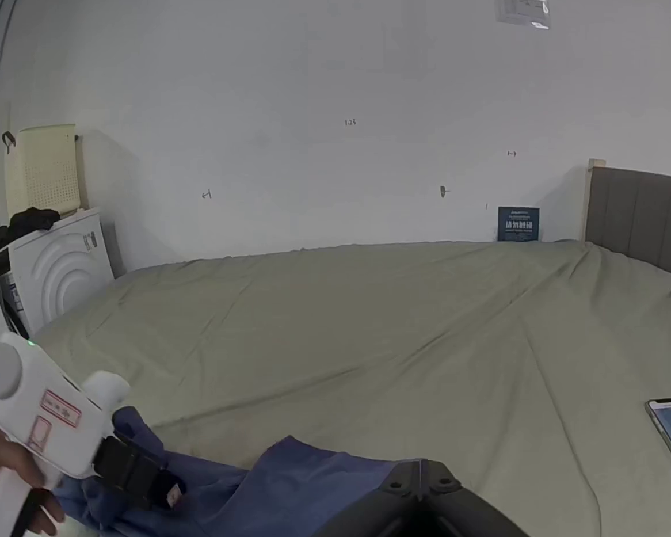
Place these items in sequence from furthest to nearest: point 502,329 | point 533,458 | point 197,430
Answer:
point 502,329, point 197,430, point 533,458

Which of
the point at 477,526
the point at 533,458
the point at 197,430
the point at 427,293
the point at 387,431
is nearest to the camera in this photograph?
the point at 477,526

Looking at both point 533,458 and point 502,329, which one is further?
point 502,329

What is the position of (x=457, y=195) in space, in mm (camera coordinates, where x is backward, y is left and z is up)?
(-1181, -450, 290)

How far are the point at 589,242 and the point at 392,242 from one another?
0.758 meters

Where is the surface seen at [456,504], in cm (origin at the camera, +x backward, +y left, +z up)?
(-6.3, -2.8, -5.9)

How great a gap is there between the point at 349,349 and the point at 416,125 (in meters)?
0.953

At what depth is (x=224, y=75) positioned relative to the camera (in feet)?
3.971

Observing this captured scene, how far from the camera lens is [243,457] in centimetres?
32.4

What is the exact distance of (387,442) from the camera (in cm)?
31.7

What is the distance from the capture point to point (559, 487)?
207 millimetres

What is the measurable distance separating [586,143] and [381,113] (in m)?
0.826

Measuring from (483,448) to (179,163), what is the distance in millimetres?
1533

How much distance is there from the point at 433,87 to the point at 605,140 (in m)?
0.734

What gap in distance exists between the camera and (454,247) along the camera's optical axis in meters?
1.035

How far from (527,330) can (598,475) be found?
0.998 ft

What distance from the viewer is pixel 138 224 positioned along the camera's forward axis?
148.5 cm

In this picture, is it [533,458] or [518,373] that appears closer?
[533,458]

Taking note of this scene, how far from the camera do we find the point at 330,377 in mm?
445

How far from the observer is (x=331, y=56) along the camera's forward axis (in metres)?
1.121

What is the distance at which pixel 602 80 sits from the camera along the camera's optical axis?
896mm

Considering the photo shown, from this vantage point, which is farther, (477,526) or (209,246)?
(209,246)

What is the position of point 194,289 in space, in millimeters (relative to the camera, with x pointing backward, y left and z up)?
(-948, 429, -47)
